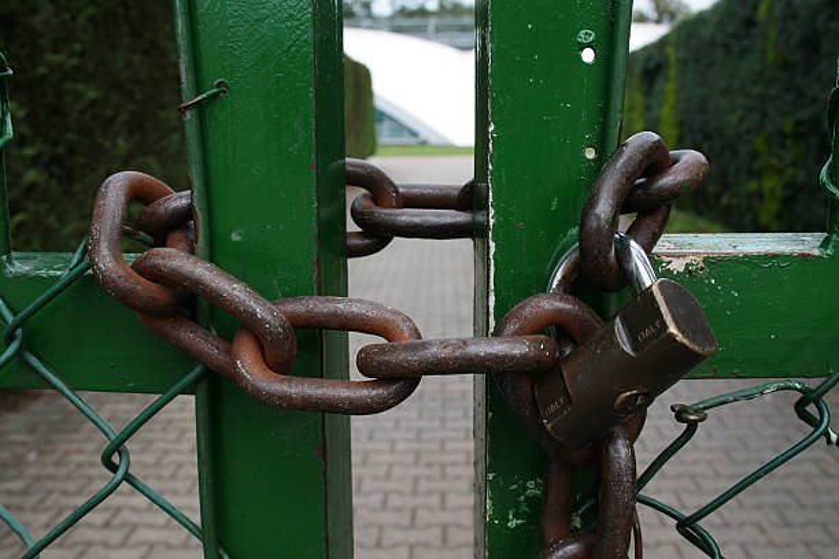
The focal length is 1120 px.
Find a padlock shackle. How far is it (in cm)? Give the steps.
Position in the image: (635, 263)
Edges: (623, 233), (646, 288)
Size in the image = √((646 − 623)² + (288 − 233)²) = 60 px
Real size ≈ 2.3 cm
Distance from the camera = focal length × real size ÷ size in the image = 1120 × 2.3 ÷ 60 = 42.9 cm
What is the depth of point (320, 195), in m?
0.467
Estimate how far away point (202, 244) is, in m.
0.467
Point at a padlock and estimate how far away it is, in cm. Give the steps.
Position in the image: (625, 358)
Edges: (554, 437), (686, 289)
Size in the image = √((686 − 554)² + (437 − 289)²) = 198 px
Real size ≈ 7.3 cm
Distance from the camera = focal length × real size ÷ size in the image = 1120 × 7.3 ÷ 198 = 41.3 cm
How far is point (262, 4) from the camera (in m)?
0.451
